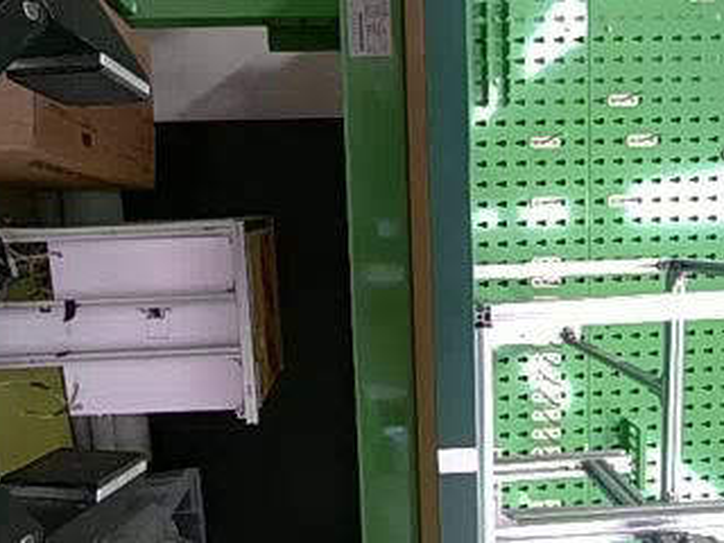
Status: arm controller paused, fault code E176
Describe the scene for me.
The view looks sideways at a workshop-like area, with a bright metal frame in front of a large green panel on the right. A green beam runs down the middle, and to its left are a dark area, an object with white panels and a brown box. Dark gripper fingers show at the left edge.
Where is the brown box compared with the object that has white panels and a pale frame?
The brown box is above the white-panelled object in the picture, near the top left corner.
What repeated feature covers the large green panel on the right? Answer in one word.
Holes
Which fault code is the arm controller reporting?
Fault code E176
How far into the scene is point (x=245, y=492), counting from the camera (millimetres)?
1319
